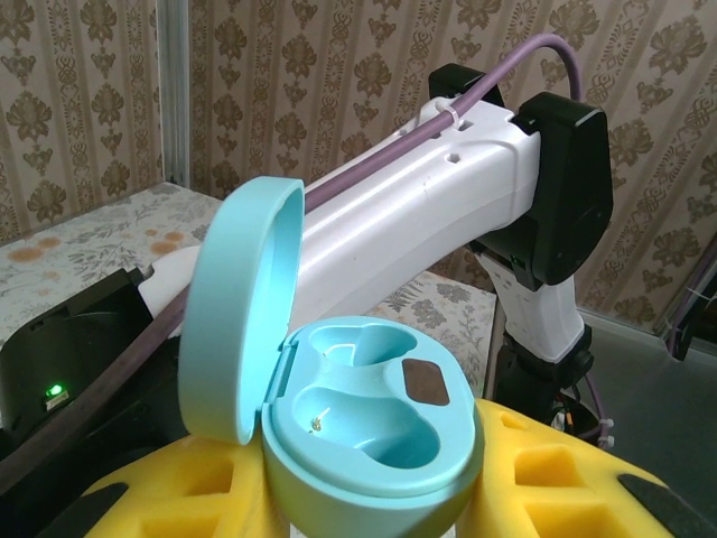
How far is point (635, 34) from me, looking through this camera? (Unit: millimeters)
605 millimeters
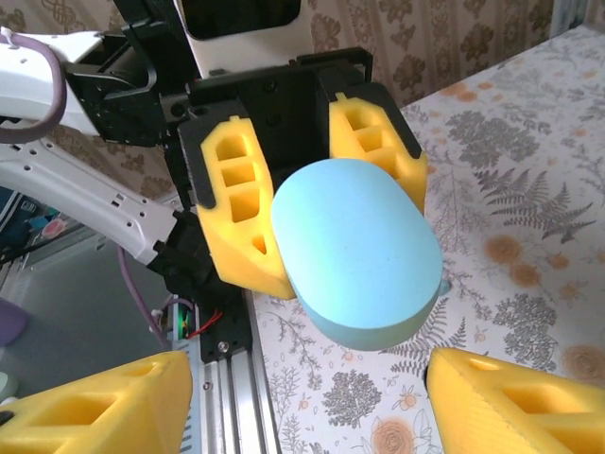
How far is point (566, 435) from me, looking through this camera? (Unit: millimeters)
58 millimeters
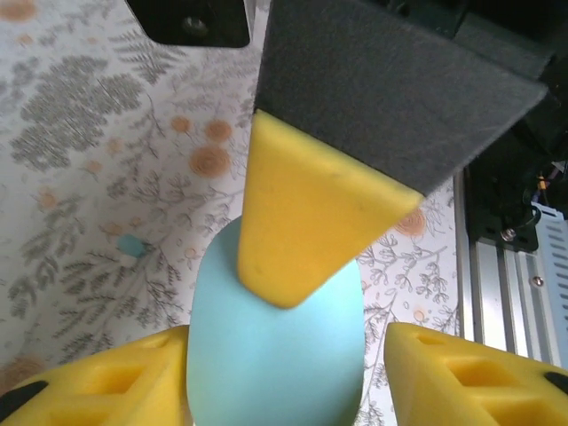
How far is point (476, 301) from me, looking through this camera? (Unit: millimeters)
313 millimeters
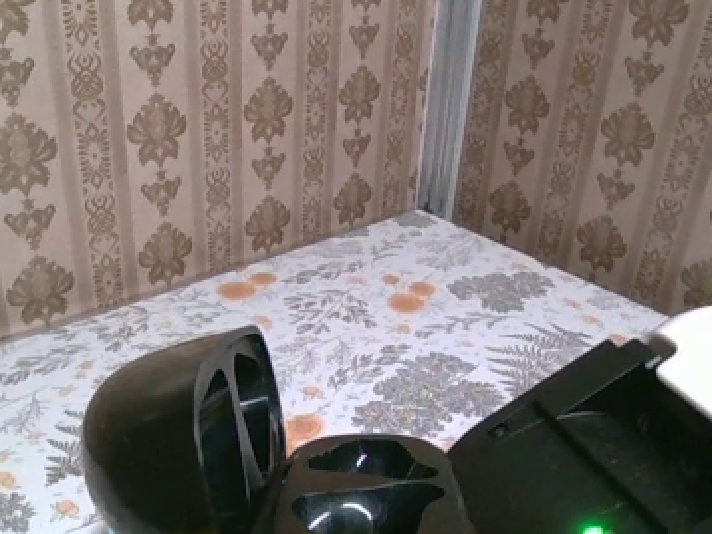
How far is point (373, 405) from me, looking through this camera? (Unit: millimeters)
660 millimeters
